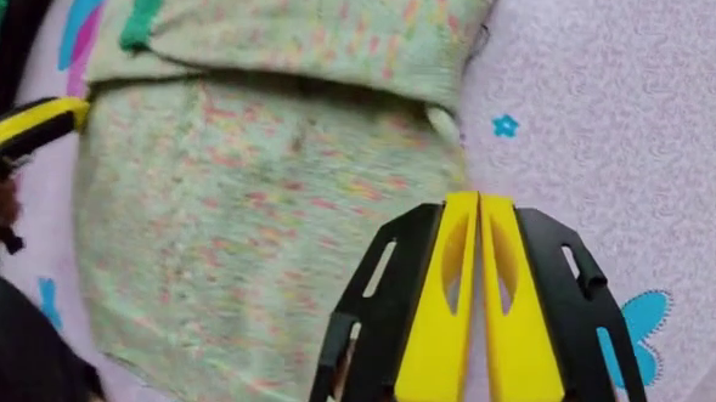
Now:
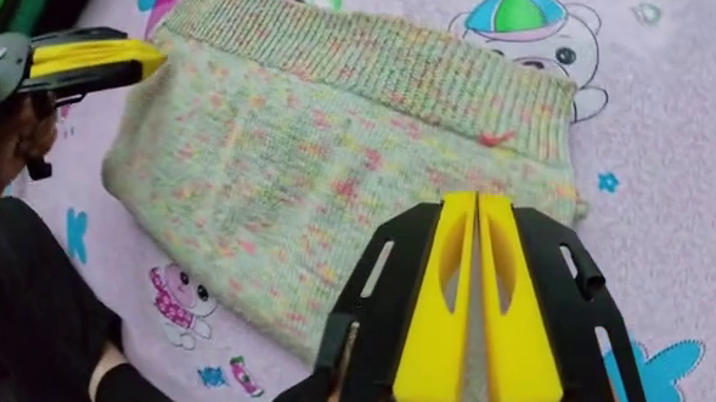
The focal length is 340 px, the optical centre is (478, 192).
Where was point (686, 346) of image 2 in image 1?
[647, 299]
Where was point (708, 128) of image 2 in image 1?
[620, 41]
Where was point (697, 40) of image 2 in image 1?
out of view
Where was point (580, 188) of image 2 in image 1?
[470, 140]
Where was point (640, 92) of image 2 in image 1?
[528, 18]
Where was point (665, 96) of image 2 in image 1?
[560, 16]
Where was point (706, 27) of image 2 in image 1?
out of view
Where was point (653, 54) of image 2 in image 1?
out of view
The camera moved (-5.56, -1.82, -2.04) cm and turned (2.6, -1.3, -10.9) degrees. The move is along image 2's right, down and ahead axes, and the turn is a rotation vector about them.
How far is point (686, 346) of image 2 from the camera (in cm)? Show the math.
In image 1: (647, 299)
Lens distortion: too large to triangulate
Depth by eye ≈ 19.9 cm
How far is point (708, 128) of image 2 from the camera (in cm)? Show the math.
In image 1: (620, 41)
Lens distortion: too large to triangulate
Depth by eye ≈ 20.0 cm
